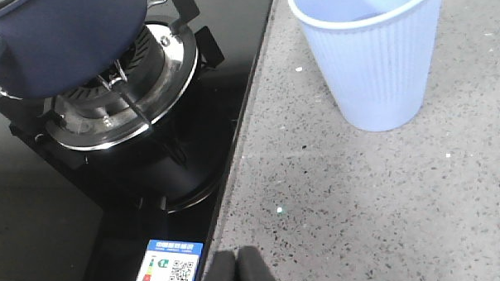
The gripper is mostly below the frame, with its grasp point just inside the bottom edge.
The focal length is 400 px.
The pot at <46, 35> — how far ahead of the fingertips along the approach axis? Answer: 21.3 cm
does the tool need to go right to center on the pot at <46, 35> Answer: no
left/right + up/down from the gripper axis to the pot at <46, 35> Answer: left 13.5 cm and up 5.8 cm
